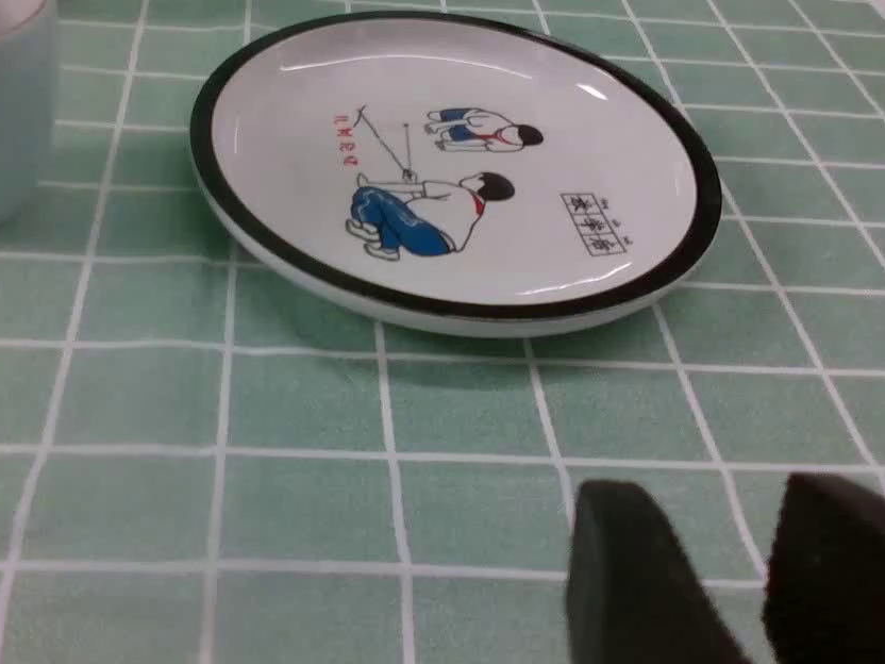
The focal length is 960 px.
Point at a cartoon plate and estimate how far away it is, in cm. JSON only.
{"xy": [451, 170], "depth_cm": 37.1}
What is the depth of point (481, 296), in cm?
32.0
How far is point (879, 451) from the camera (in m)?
0.30
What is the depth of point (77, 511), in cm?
25.3
